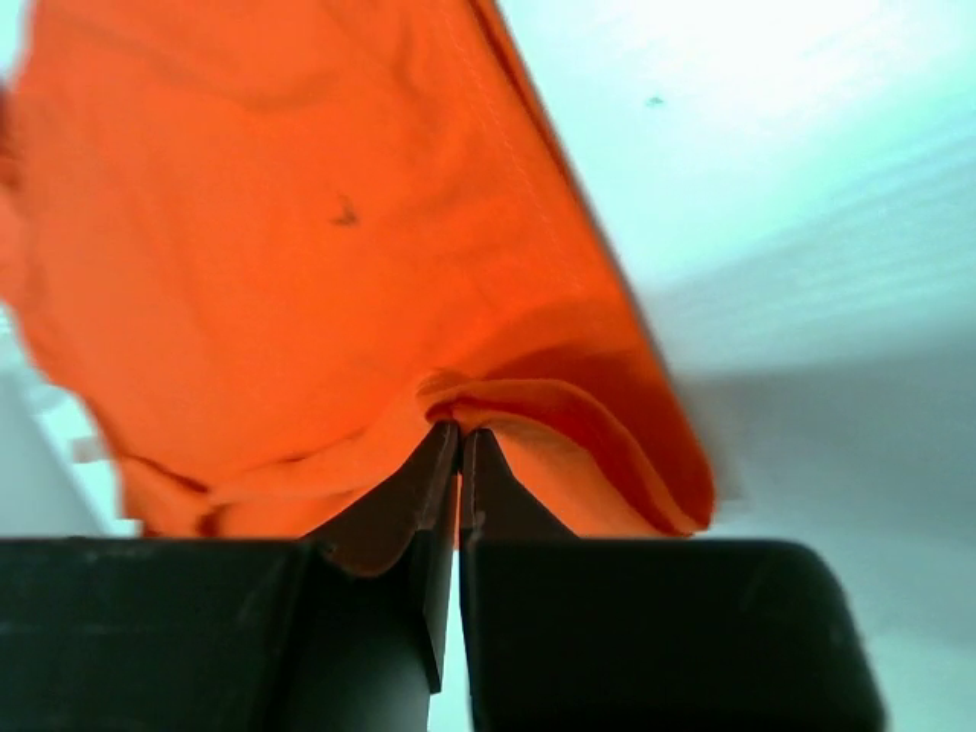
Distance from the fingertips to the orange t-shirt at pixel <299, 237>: 16.0 centimetres.
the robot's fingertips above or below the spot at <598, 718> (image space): Above.
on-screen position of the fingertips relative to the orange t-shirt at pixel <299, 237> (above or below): Below.
